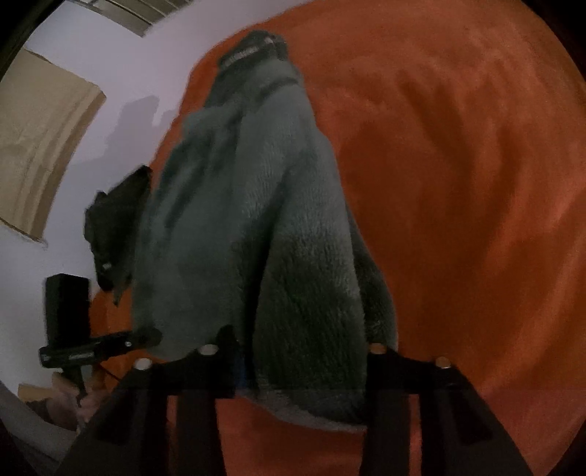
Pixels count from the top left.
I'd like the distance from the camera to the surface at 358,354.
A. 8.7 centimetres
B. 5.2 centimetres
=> A.
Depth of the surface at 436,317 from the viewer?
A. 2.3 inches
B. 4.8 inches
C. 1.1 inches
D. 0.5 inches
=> B.
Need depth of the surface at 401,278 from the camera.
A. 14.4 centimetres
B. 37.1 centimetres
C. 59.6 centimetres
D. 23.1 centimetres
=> A.
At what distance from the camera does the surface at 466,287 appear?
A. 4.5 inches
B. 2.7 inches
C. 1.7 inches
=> A.
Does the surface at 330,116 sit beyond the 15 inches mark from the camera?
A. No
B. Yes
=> A.
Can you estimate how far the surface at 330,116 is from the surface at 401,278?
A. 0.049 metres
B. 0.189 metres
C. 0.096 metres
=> B.
